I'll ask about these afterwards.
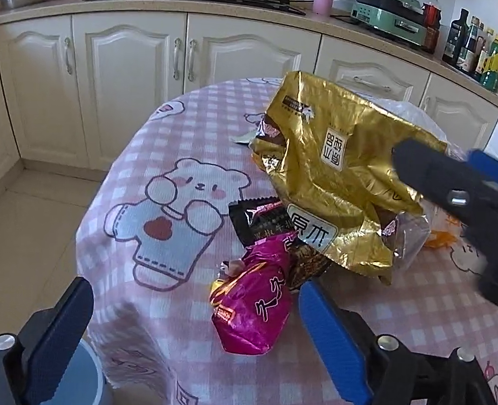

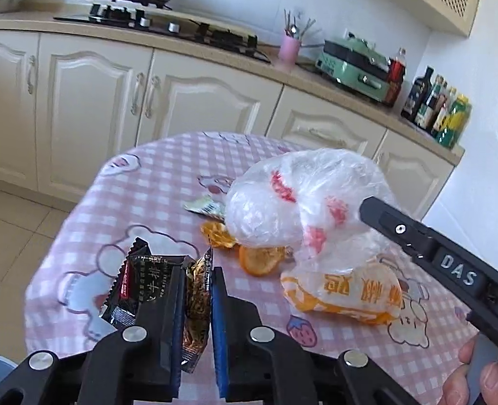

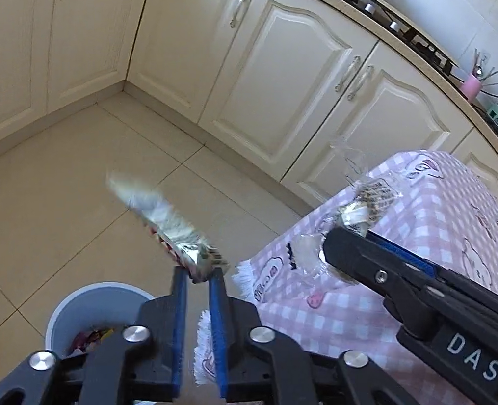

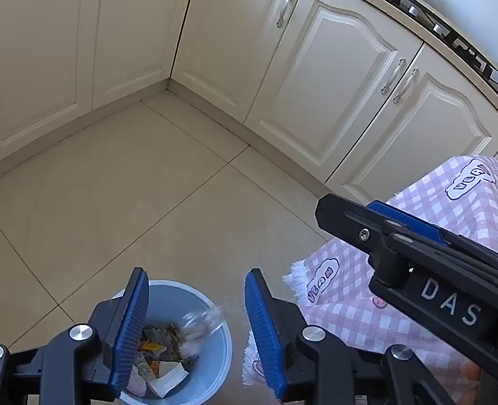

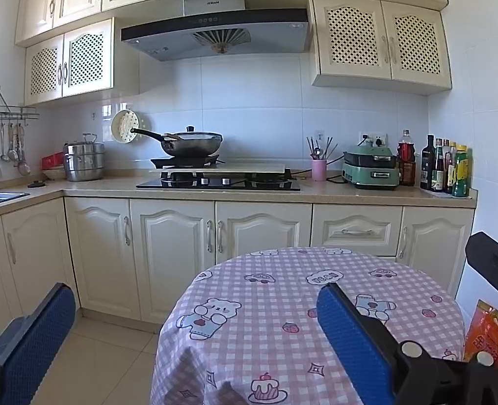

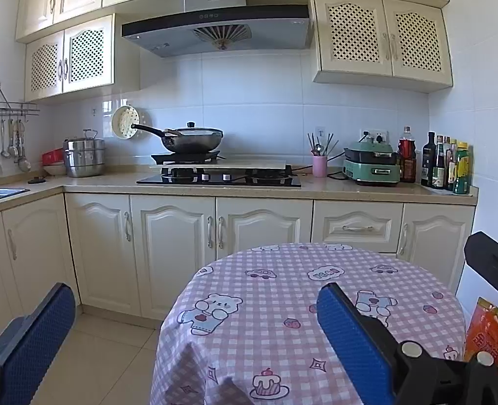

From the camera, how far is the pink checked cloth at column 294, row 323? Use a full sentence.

From where the picture was taken, the pink checked cloth at column 294, row 323 is about 19.0 in away.

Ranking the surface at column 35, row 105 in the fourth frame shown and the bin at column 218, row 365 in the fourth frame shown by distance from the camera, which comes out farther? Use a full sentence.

Of the surface at column 35, row 105 in the fourth frame shown and the bin at column 218, row 365 in the fourth frame shown, the one with the larger depth is the surface at column 35, row 105 in the fourth frame shown.

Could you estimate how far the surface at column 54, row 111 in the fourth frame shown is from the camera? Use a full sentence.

The z-distance from the camera to the surface at column 54, row 111 in the fourth frame shown is 31.9 in.

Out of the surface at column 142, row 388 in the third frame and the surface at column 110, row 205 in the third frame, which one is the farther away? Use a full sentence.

Between the surface at column 142, row 388 in the third frame and the surface at column 110, row 205 in the third frame, the object deeper in the scene is the surface at column 110, row 205 in the third frame.

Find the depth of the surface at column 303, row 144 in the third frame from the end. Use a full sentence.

The surface at column 303, row 144 in the third frame from the end has a depth from the camera of 45.6 in.

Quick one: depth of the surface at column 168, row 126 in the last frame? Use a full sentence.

The surface at column 168, row 126 in the last frame has a depth from the camera of 72.2 in.

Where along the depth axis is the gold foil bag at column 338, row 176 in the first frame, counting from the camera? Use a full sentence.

The z-distance from the camera to the gold foil bag at column 338, row 176 in the first frame is 7.1 in.

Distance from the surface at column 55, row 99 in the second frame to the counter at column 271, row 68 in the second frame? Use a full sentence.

The segment joining the counter at column 271, row 68 in the second frame and the surface at column 55, row 99 in the second frame has a length of 29.1 in.

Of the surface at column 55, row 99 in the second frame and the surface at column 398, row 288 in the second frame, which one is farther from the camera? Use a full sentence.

Between the surface at column 398, row 288 in the second frame and the surface at column 55, row 99 in the second frame, the more distant from the lens is the surface at column 55, row 99 in the second frame.

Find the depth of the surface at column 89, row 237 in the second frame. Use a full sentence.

The depth of the surface at column 89, row 237 in the second frame is 9.1 in.

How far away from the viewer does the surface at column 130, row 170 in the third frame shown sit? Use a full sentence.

The estimated depth of the surface at column 130, row 170 in the third frame shown from the camera is 40.4 in.

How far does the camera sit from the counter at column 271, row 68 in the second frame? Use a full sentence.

From the lens, the counter at column 271, row 68 in the second frame is about 33.8 in away.

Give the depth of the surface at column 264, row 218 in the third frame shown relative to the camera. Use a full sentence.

The distance from the camera to the surface at column 264, row 218 in the third frame shown comes out to 46.4 in.

